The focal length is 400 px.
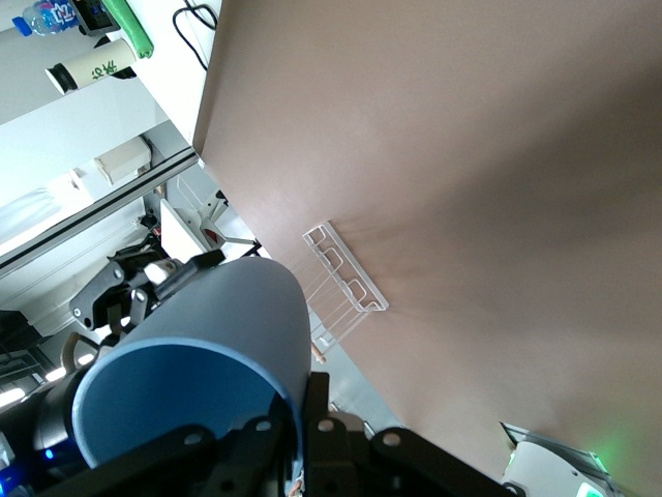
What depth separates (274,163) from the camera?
849 millimetres

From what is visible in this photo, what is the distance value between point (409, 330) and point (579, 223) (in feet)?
1.68

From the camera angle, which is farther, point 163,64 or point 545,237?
point 163,64

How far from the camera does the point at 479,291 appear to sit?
601 mm

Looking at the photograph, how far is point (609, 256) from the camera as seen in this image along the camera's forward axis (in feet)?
1.33

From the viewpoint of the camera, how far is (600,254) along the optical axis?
16.22 inches

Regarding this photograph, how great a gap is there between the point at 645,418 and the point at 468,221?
1.107ft

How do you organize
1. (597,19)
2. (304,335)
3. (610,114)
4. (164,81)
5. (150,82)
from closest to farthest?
(304,335) → (597,19) → (610,114) → (164,81) → (150,82)

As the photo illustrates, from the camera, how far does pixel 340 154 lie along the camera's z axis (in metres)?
0.65

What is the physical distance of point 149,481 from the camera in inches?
3.73

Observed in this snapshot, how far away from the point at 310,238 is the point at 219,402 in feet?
2.40

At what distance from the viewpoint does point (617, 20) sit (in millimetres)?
288

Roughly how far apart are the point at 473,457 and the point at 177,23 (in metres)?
1.23

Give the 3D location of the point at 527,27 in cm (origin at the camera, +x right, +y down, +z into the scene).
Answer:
(16.2, -18.7, 33.3)

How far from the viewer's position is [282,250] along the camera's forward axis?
3.798ft

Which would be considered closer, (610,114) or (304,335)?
(304,335)

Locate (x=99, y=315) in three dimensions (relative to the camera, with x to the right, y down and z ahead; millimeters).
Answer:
(-191, 53, 325)

